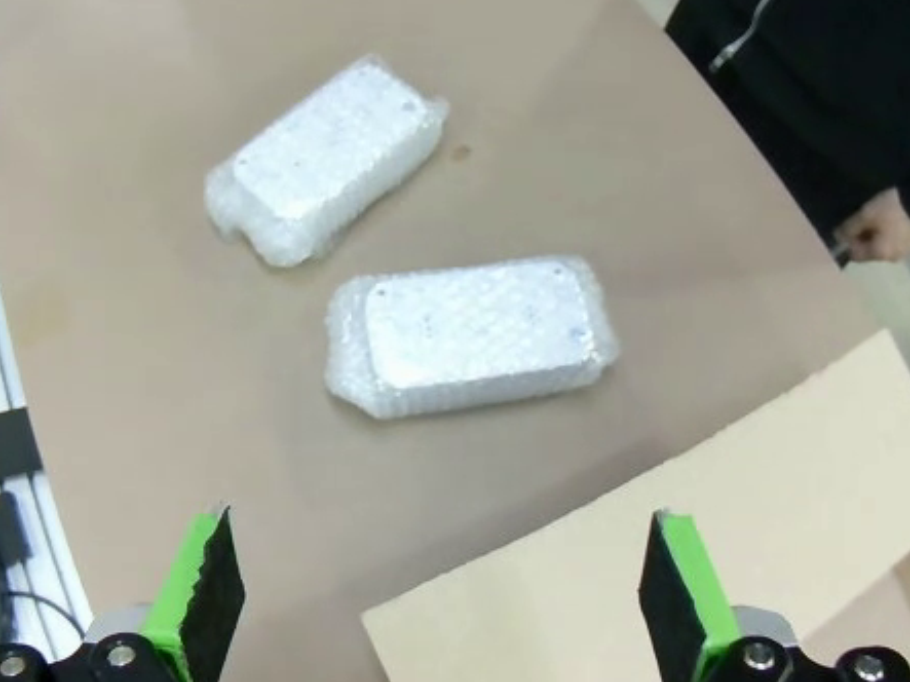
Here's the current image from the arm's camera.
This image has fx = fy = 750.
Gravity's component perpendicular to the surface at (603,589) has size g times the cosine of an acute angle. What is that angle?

6 degrees

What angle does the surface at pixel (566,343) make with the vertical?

90 degrees

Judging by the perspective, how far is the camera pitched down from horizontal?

68 degrees

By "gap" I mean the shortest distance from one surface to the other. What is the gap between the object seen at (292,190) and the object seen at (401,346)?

3.9 centimeters

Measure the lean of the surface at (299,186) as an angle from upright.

88 degrees

